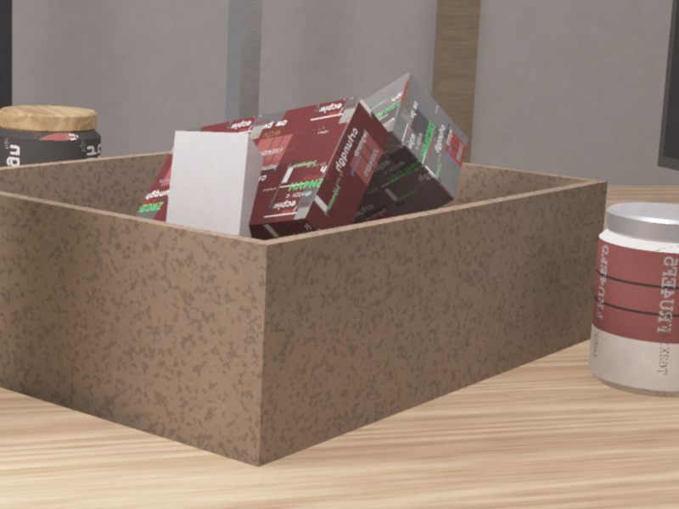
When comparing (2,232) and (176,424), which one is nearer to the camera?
(176,424)

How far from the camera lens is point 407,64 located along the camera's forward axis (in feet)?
12.241

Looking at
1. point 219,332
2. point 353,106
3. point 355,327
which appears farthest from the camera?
point 353,106

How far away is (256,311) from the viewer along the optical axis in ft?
2.370

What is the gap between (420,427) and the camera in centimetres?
81.6

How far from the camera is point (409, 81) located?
97.1 cm

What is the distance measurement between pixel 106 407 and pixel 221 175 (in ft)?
0.523

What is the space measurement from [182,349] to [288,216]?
13.0cm

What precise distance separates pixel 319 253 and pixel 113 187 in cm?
32.0

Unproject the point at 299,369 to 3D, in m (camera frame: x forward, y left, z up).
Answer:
(0.752, 0.022, -0.062)

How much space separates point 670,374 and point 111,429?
0.361 meters

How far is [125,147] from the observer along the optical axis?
143.30 inches

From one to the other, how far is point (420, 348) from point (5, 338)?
0.832 feet

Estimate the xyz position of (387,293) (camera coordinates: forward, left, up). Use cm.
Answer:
(81.1, -2.8, -2.3)

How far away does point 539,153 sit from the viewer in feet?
12.618

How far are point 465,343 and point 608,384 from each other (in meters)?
0.104

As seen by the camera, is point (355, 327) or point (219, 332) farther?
point (355, 327)

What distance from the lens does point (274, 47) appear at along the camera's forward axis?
365.9 centimetres

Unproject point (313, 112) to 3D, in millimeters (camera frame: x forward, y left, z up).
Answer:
(909, 17, 93)

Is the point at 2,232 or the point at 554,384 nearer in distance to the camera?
the point at 2,232

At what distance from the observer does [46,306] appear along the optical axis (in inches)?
32.25

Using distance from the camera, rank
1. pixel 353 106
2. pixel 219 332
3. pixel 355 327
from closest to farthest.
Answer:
pixel 219 332 < pixel 355 327 < pixel 353 106

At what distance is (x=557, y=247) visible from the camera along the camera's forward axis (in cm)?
98.0
